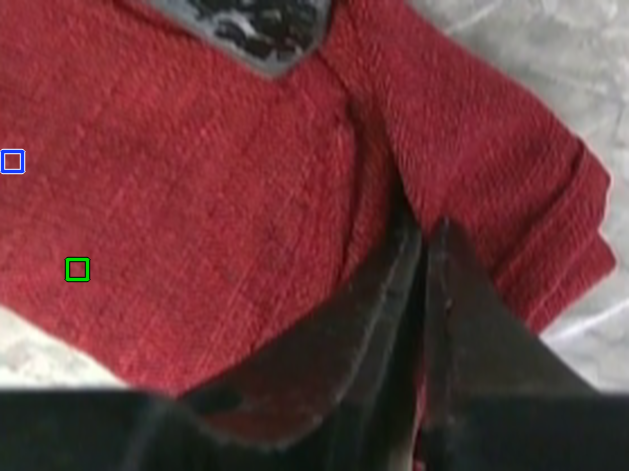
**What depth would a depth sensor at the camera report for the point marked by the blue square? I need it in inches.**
6.3 inches

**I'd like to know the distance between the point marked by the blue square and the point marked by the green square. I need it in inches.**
0.9 inches

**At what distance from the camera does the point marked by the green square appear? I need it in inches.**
6.5 inches

